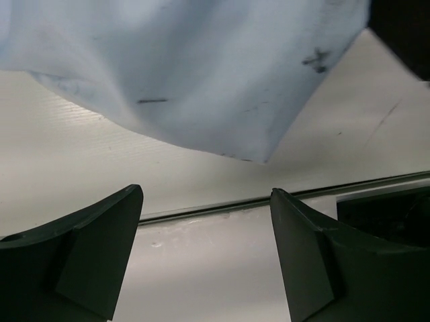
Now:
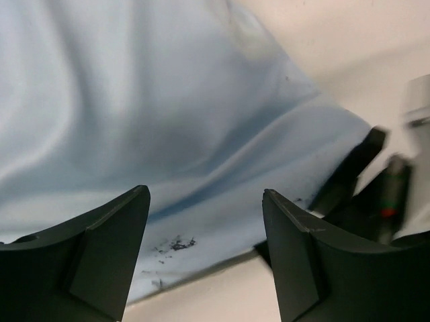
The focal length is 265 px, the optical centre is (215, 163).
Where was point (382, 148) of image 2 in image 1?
moved
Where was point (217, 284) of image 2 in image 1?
[165, 241]
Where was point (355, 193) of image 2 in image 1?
moved
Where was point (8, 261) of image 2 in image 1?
on the gripper
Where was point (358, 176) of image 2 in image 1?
moved
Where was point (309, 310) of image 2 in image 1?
on the gripper
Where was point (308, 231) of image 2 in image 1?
on the gripper
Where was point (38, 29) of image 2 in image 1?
out of view
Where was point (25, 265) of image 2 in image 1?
on the gripper
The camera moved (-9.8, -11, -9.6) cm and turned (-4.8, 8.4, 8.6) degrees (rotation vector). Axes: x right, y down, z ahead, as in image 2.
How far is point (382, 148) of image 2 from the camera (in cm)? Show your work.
Match in image 1: it moved, so can't triangulate
Depth ~ 18.1 cm
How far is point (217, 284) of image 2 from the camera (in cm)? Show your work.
Match in image 1: (165, 241)
Lens distortion: small
Corrected for the turn = (165, 241) rotated by (4.8, -8.4, -8.6) degrees = (136, 229)
Disparity in x = 136 - 217 = -81 px
Pixels from centre = 136 - 215 = -79 px
Depth = (focal length * move right - pixels from centre * move ahead) / disparity = (265 * (-9.8) - (-79) * (-9.6)) / (-81) = (-2597 - 758.4) / (-81) = -3355.4 / (-81) = 41.4 cm
